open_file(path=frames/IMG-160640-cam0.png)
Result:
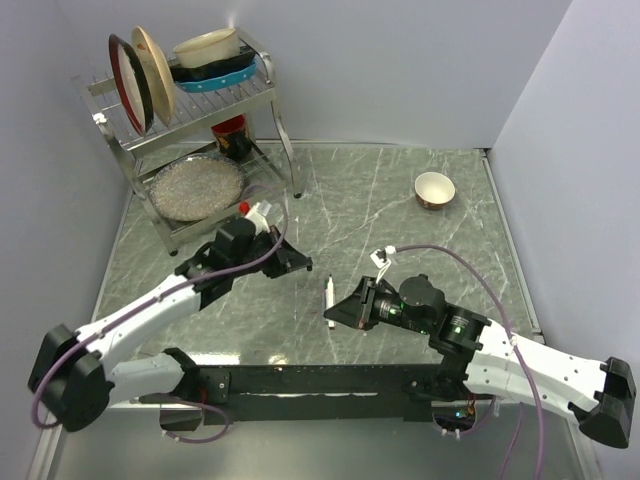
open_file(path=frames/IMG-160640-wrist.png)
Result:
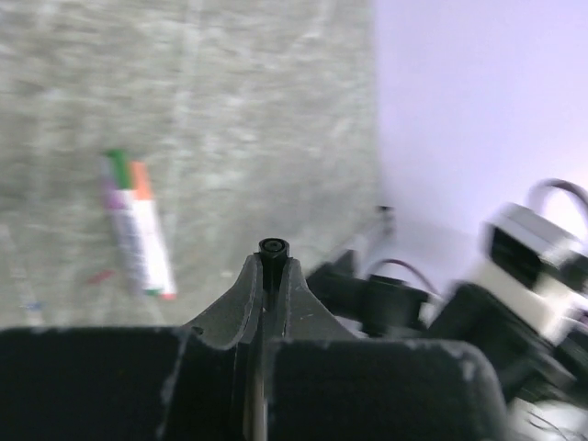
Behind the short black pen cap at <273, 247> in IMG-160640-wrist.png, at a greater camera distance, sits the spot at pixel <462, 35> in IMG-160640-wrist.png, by 45 cm.
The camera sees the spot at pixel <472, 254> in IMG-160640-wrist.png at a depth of 71 cm.
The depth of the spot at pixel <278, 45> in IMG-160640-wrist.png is 42 cm.
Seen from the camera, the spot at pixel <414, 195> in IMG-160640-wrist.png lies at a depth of 74 cm.
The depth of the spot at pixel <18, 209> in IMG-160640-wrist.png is 23 cm.
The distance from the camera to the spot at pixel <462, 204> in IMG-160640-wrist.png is 69 cm.
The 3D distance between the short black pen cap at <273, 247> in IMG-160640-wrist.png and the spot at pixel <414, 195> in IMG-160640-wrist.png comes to 65 cm.
